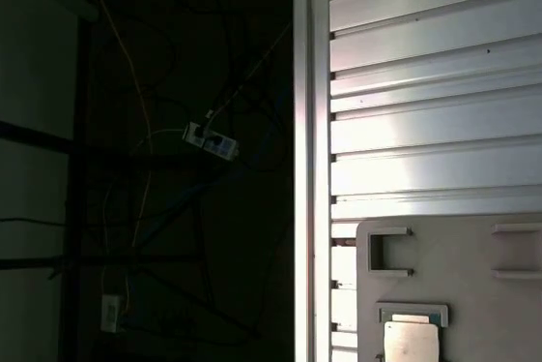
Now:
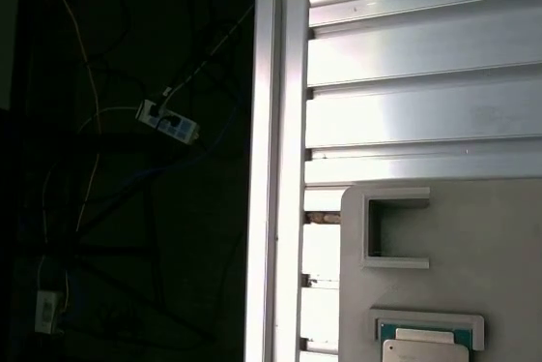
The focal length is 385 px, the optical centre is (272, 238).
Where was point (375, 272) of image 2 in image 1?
[378, 278]
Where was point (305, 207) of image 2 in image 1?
[332, 235]
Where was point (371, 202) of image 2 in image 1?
[372, 236]
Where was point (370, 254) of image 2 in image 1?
[373, 268]
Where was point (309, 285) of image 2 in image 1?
[337, 287]
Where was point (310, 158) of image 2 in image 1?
[335, 201]
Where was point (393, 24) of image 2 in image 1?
[388, 111]
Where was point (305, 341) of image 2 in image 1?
[335, 325]
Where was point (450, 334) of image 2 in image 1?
[427, 317]
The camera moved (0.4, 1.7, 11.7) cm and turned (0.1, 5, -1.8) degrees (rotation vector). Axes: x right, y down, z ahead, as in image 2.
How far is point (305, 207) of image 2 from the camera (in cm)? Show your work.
Match in image 1: (332, 235)
Lens distortion: small
With the camera's turn undone = (332, 235) rotated by (-0.1, -5, 1.8) degrees = (298, 237)
Disparity in y = 237 - 207 = 30 px
Pixels from centre = 237 - 238 = -1 px
Depth = (focal length · move down - pixels from centre · move ahead) / disparity = (385 · 1.7 - (-1) · 11.7) / 30 = (654.5 - (-11.7)) / 30 = 666.2 / 30 = 22.2 cm
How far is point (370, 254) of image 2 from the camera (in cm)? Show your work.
Match in image 1: (373, 268)
Lens distortion: small
With the camera's turn undone = (373, 268) rotated by (-0.1, -5, 1.8) degrees = (337, 271)
Disparity in x = 337 - 370 = -33 px
Pixels from centre = 337 - 272 = 65 px
Depth = (focal length · move right - pixels from centre · move ahead) / disparity = (385 · 0.4 - 65 · 11.7) / (-33) = (154 - 760.5) / (-33) = -606.5 / (-33) = 18.4 cm
